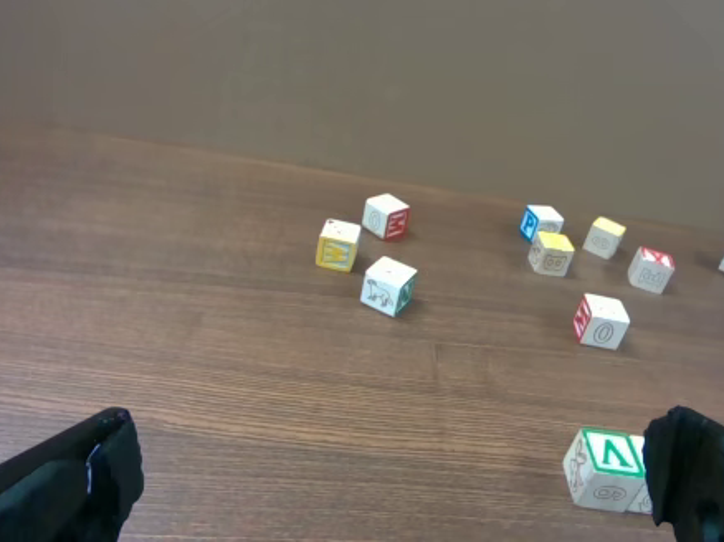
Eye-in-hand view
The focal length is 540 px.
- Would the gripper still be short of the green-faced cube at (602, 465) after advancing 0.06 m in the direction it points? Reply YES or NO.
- YES.
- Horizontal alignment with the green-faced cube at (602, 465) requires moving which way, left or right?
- Right.
